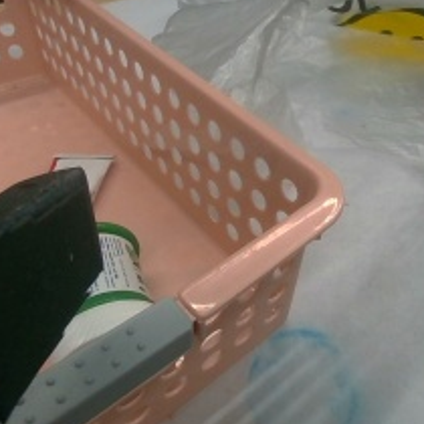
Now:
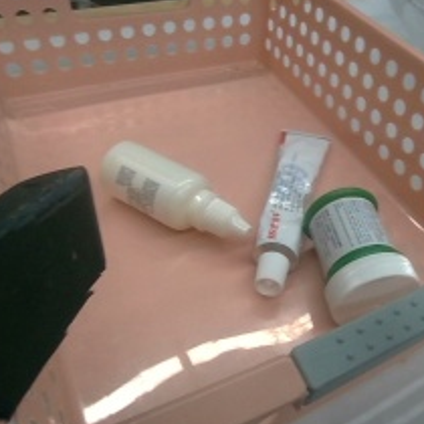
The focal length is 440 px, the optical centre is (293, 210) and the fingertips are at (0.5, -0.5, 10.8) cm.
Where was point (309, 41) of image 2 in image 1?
[72, 48]
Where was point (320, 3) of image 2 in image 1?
[66, 3]
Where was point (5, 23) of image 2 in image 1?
out of view
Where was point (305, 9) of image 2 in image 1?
[57, 11]
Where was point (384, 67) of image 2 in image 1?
[134, 71]
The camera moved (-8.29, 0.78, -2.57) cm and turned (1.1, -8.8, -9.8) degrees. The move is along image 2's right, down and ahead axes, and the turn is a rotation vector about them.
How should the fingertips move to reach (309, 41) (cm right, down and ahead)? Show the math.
Match in image 1: (72, 48)
Lens distortion: small
Without the rotation = (72, 48) rotated by (-1.1, 8.8, 9.8) degrees = (179, 39)
Disparity in x = 179 - 309 = -130 px
Pixels from centre = 179 - 293 = -114 px
Depth = (focal length * move right - pixels from centre * move ahead) / disparity = (440 * (-8.29) - (-114) * (-2.57)) / (-130) = (-3647.6 - 292.98) / (-130) = -3940.58 / (-130) = 30.3 cm
Right of the camera = (x - centre x) * depth / focal length = (309 - 293) * 30.3 / 440 = 1.1 cm
Down from the camera = (y - centre y) * depth / focal length = (41 - 210) * 30.3 / 440 = -11.6 cm
From the fingertips = (right, down, depth) - fingertips = (1.1, -11.6, 30.3) - (0.5, -0.5, 10.8) = (0.6, -11.1, 19.5) cm
Would the fingertips close on that exact spot? no
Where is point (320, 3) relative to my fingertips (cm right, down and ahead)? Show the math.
Match in image 1: (66, 3)
Lens distortion: small
Without the rotation = (66, 3) rotated by (-1.1, 8.8, 9.8) degrees = (181, -3)
Disparity in x = 181 - 320 = -139 px
Pixels from centre = 181 - 293 = -112 px
Depth = (focal length * move right - pixels from centre * move ahead) / disparity = (440 * (-8.29) - (-112) * (-2.57)) / (-139) = (-3647.6 - 287.84) / (-139) = -3935.44 / (-139) = 28.3 cm
Right of the camera = (x - centre x) * depth / focal length = (320 - 293) * 28.3 / 440 = 1.7 cm
Down from the camera = (y - centre y) * depth / focal length = (3 - 210) * 28.3 / 440 = -13.3 cm
From the fingertips = (right, down, depth) - fingertips = (1.7, -13.3, 28.3) - (0.5, -0.5, 10.8) = (1.2, -12.8, 17.5) cm
Would the fingertips close on that exact spot? no
